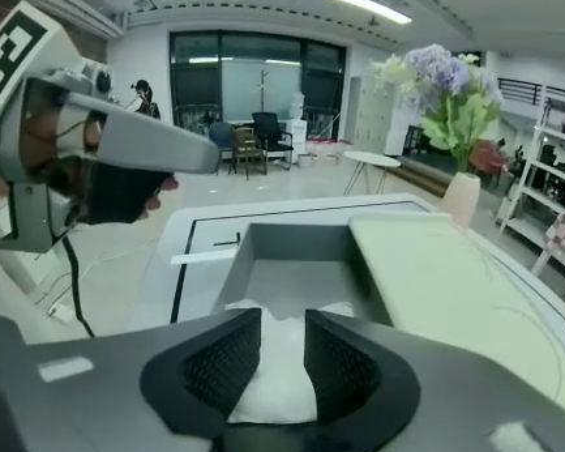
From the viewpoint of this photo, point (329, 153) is 11.6 ft away.
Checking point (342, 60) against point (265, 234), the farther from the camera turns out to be point (342, 60).
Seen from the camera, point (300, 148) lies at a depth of 10.9 ft.
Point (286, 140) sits 10.5 ft from the camera.
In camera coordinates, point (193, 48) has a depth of 8.4 ft.
